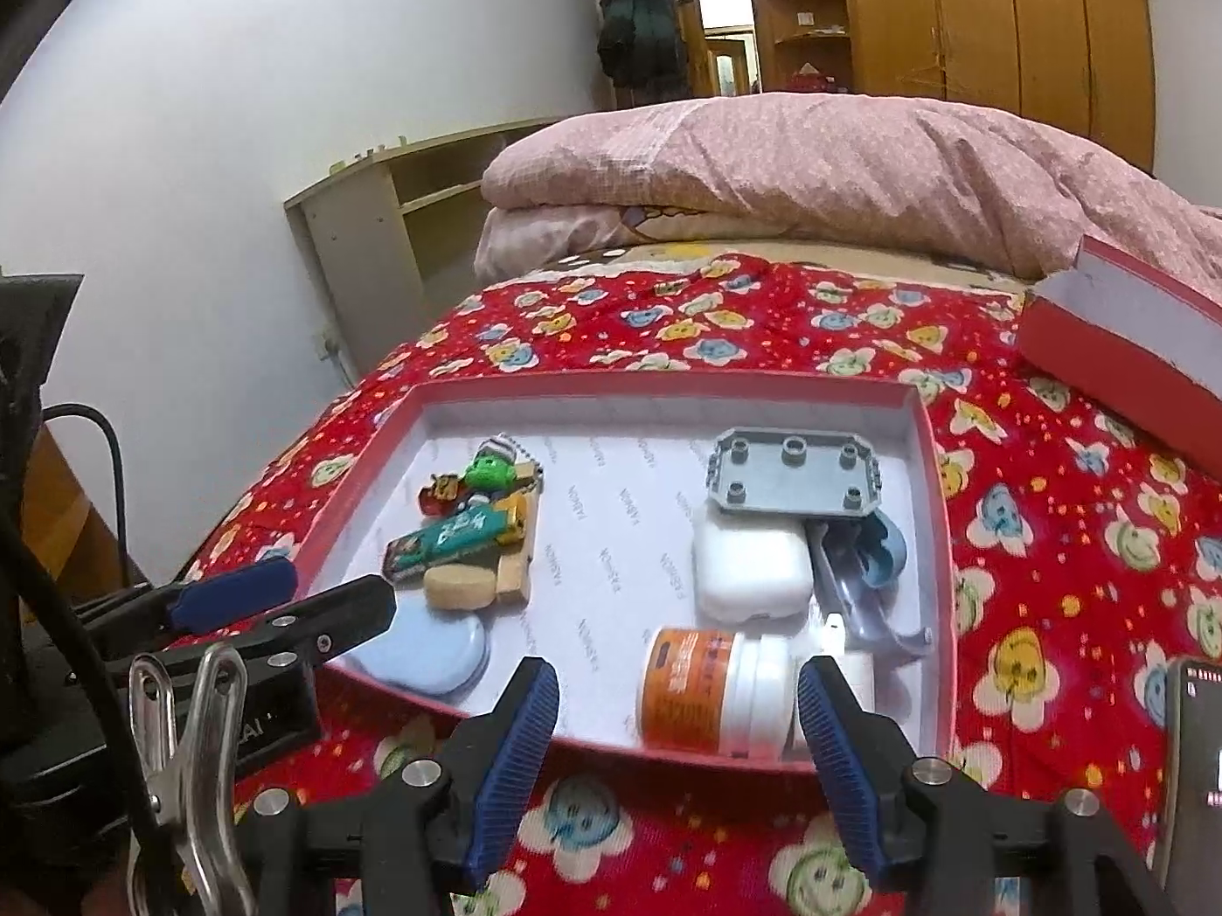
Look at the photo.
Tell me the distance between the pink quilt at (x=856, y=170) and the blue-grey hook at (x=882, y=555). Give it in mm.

596

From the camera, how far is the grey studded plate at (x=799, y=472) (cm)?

21.4

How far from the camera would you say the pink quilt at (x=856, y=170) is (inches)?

21.3

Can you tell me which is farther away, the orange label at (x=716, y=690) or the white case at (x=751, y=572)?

white case

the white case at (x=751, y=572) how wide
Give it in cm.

4.3

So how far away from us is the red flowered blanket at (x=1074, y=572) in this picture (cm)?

19.1

